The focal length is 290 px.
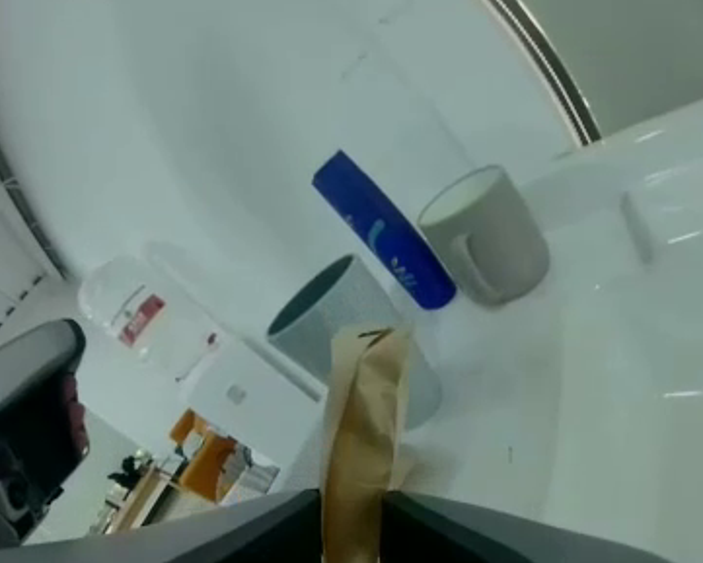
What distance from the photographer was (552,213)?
24.4 cm

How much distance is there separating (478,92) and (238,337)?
1004mm

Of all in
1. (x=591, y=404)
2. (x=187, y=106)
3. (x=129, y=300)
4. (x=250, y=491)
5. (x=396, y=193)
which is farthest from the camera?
(x=250, y=491)

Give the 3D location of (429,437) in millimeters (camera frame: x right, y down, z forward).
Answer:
(53, 104, 176)

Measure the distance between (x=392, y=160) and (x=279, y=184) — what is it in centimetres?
18.7

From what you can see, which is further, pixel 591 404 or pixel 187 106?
pixel 187 106

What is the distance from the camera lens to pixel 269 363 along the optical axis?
1.018 m

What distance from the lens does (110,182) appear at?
27.81 inches

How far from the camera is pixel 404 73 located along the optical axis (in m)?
0.265

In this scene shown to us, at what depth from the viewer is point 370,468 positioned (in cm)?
8.9

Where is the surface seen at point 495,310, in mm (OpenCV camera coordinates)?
(118, 21, 227)

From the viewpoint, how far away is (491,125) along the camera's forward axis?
25.8cm

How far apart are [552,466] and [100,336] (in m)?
3.842

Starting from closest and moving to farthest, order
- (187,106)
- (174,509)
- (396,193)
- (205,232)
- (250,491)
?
1. (396,193)
2. (187,106)
3. (205,232)
4. (250,491)
5. (174,509)

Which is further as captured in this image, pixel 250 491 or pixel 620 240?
pixel 250 491

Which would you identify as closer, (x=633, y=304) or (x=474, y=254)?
(x=633, y=304)

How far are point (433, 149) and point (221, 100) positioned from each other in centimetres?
30.1

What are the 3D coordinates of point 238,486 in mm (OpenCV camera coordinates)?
(-470, 805, 964)

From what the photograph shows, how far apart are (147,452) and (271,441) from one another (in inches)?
113.18

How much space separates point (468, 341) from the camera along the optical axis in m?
0.224

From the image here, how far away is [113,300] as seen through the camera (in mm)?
786

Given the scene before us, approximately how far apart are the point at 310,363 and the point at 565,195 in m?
0.259

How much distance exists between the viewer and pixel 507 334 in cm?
19.9
